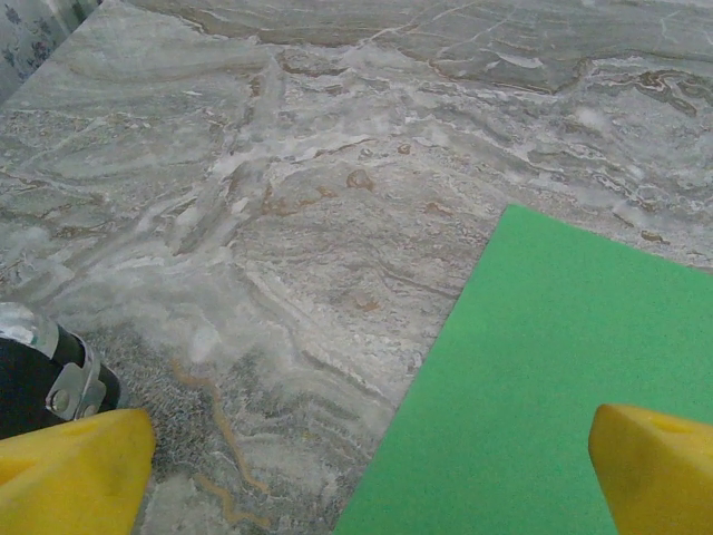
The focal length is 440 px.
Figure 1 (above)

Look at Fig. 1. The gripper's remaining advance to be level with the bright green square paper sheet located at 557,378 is 2.3 inches.
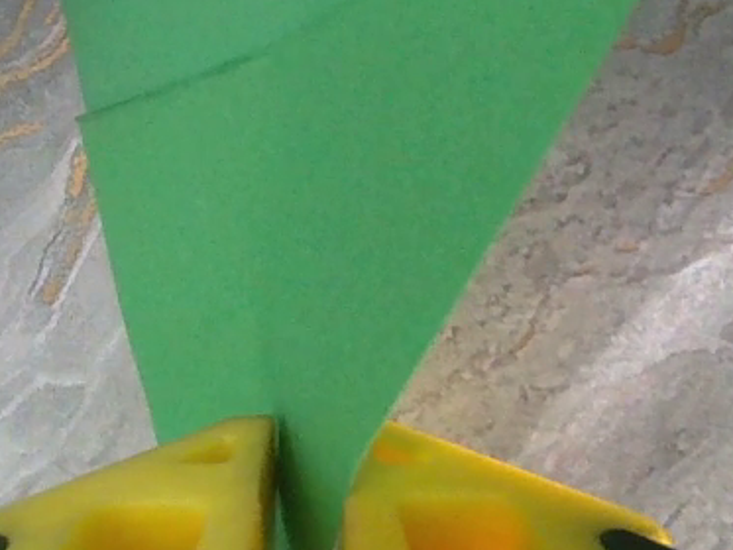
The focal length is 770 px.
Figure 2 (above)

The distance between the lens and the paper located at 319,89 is 3.7 inches.
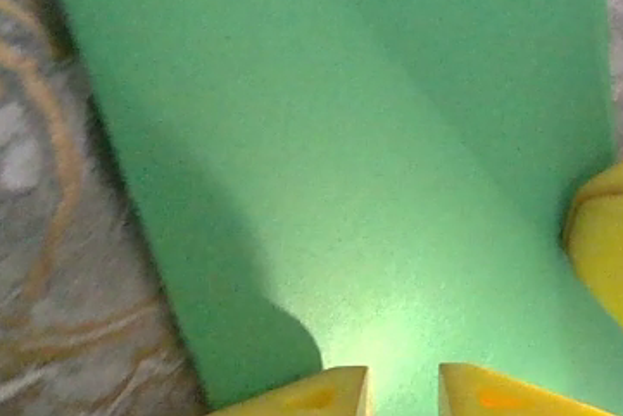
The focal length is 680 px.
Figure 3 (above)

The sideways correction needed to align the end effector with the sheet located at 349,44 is 0.3 inches left.
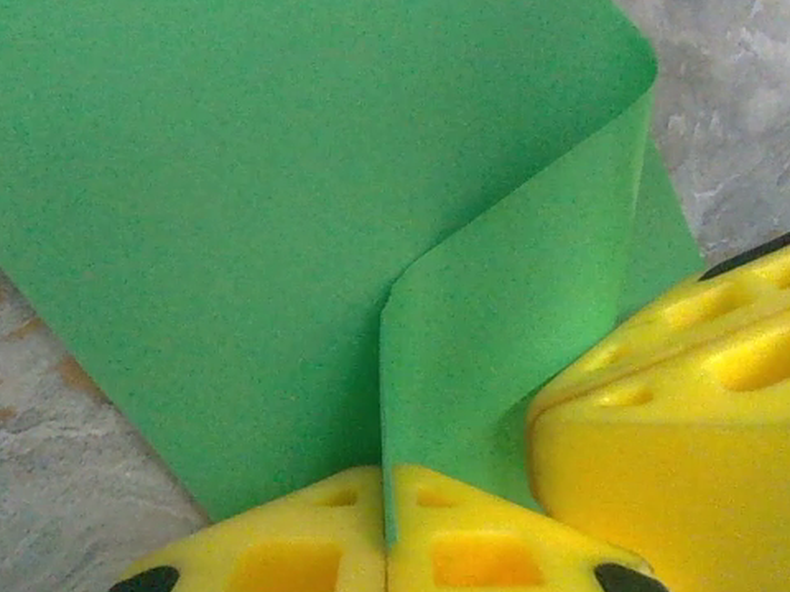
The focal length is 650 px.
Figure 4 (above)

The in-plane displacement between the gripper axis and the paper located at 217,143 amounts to 0.8 inches left and 2.0 inches up.
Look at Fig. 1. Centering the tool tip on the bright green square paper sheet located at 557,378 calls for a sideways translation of 2.7 inches right.
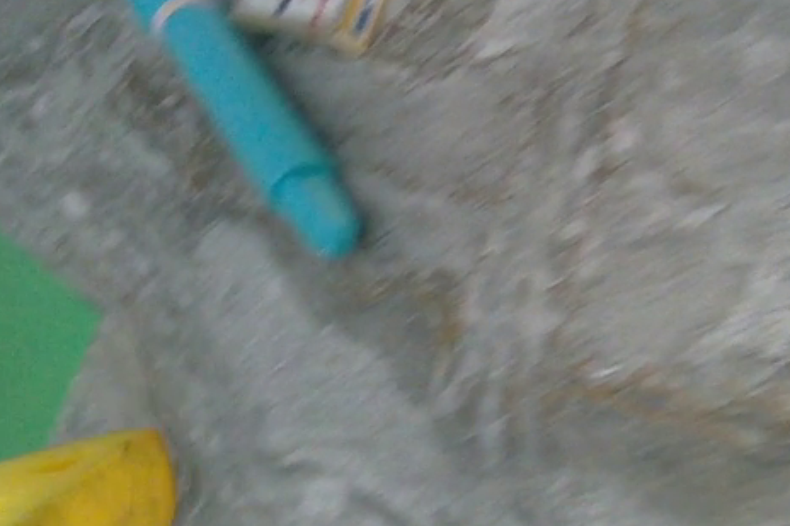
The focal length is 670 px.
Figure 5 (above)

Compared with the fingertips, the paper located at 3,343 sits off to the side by 12.0 inches left.
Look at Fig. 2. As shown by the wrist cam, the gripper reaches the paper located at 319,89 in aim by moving up.
